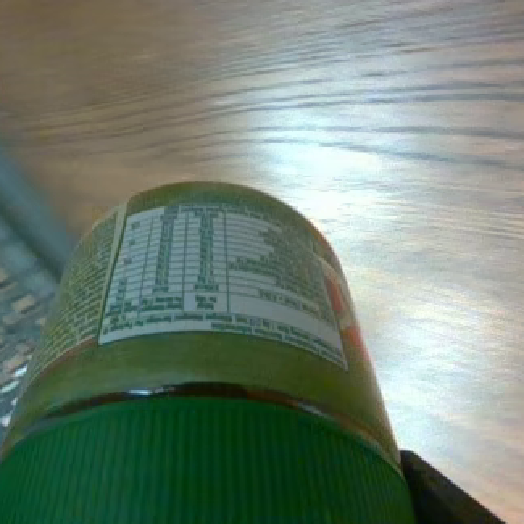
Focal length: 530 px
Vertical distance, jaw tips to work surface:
12.2 cm
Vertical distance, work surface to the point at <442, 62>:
0.0 cm
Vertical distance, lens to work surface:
12.5 cm
